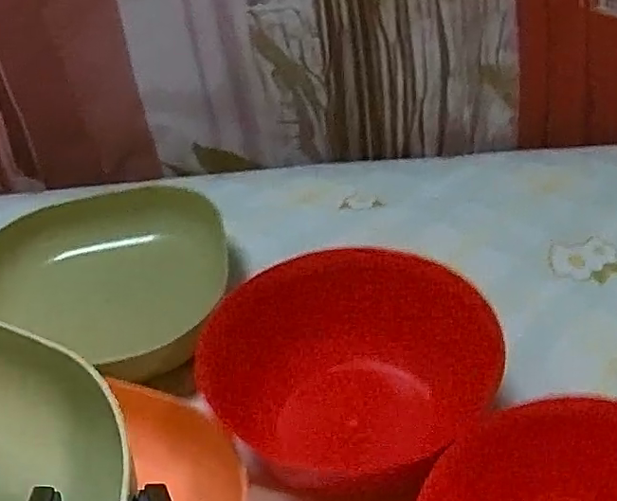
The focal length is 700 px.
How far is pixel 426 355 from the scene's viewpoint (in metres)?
0.293

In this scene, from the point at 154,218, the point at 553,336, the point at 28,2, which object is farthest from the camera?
the point at 28,2

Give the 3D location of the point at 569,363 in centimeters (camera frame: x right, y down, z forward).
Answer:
(12.4, 4.7, 31.3)

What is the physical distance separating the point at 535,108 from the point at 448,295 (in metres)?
0.271

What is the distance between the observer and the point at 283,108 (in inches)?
20.84

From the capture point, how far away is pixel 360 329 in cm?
30.7

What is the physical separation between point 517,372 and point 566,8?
0.910 ft

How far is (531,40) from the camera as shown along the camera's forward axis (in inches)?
18.52

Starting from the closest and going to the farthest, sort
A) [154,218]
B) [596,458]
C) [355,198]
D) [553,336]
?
[596,458] < [553,336] < [154,218] < [355,198]

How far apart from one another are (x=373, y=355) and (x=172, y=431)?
3.70 inches

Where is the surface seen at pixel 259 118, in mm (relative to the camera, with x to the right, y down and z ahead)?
(-35, -100, 537)

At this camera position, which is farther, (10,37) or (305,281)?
(10,37)

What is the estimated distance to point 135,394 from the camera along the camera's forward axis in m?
0.273

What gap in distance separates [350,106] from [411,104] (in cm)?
4.6

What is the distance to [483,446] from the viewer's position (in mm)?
224

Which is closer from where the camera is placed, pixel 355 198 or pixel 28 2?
pixel 355 198

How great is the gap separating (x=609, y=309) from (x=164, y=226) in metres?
0.249

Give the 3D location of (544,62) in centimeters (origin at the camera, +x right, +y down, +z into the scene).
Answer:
(17.5, -13.4, 47.8)

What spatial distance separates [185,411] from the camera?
26.3 centimetres

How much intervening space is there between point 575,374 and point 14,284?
30.3 centimetres

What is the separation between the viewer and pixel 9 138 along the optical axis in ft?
1.842

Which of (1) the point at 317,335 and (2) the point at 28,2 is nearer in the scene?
(1) the point at 317,335

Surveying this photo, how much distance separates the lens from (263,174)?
0.477 m
